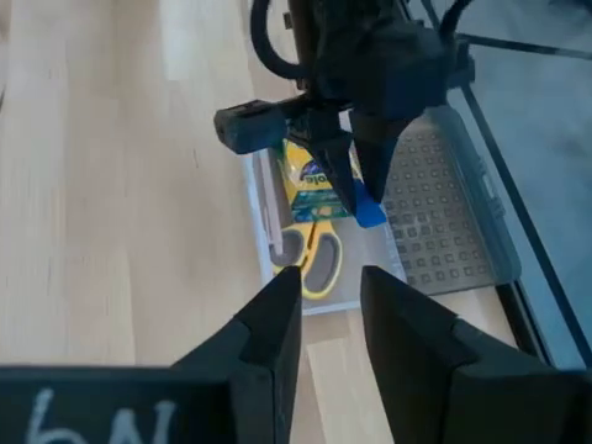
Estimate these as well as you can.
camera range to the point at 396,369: 8 centimetres.
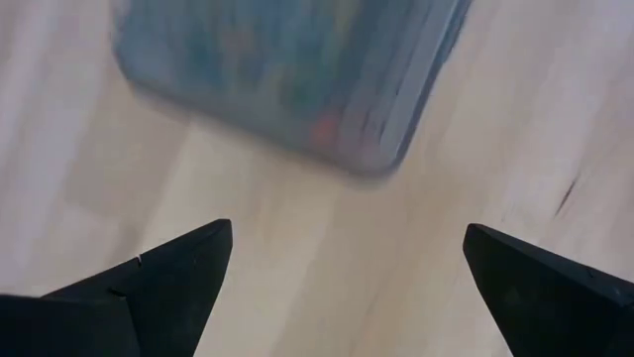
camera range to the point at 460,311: 21 centimetres.
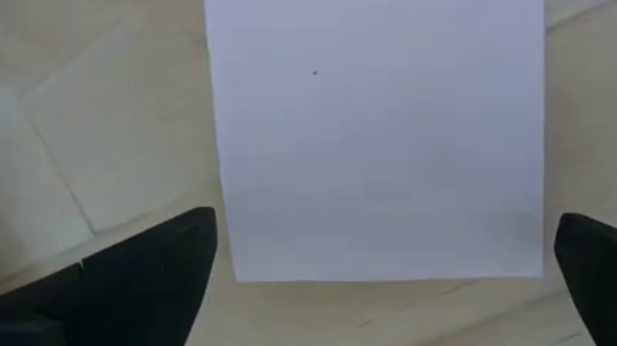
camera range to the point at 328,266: 12 centimetres.
